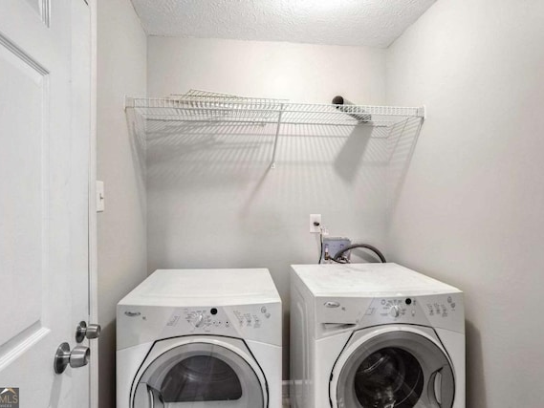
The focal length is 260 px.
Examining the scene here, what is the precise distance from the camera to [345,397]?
113 cm

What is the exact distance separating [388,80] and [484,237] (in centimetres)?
129

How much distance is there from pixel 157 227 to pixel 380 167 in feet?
5.36

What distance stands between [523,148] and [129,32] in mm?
1931

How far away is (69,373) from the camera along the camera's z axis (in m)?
0.70

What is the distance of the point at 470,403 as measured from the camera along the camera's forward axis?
1.26 metres

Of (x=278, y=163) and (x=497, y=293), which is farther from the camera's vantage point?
(x=278, y=163)

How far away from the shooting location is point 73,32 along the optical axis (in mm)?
765

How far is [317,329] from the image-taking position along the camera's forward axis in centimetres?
112

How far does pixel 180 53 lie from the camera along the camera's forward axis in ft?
5.81

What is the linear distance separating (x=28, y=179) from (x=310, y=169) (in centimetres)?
157

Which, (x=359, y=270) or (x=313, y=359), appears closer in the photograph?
(x=313, y=359)

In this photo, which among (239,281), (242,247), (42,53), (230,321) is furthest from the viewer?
(242,247)

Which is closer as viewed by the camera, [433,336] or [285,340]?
[433,336]

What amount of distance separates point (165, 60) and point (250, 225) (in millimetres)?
1258

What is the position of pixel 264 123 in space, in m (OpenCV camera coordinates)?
(-0.06, -0.55, 1.82)

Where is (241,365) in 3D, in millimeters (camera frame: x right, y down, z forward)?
(-128, 665, 1081)

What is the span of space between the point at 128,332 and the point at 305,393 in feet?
2.85

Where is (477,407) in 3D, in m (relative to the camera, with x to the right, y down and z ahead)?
(0.93, 0.93, 1.23)

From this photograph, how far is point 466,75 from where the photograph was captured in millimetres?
1286

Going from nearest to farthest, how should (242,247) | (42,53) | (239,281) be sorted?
(42,53), (239,281), (242,247)

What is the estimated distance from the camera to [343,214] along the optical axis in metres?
1.92

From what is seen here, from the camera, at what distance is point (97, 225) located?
3.47ft
